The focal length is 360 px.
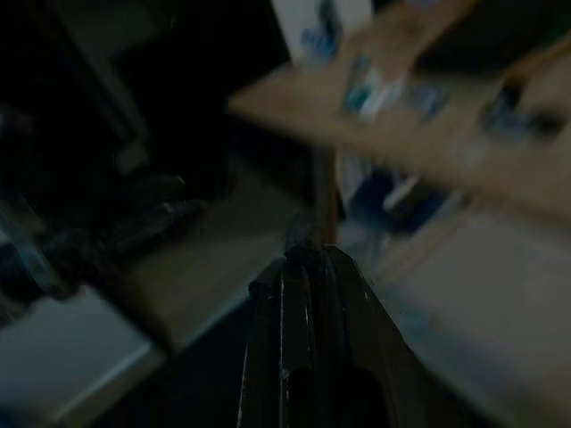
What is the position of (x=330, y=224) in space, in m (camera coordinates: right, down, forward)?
(0.105, 0.034, 0.834)

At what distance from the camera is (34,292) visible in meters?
0.257

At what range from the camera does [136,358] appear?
1179 millimetres

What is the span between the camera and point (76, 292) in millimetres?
267

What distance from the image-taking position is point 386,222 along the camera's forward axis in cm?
109.8

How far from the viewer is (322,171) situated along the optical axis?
76.1 cm

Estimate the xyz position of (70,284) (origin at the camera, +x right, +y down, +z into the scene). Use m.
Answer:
(-0.155, 0.055, 0.261)

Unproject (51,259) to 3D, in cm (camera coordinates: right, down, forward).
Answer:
(-16.3, 3.5, 25.2)

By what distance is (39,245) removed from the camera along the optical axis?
0.250m

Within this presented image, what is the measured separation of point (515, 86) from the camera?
0.303m

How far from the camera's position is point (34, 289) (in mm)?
256

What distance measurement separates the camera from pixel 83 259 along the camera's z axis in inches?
10.17
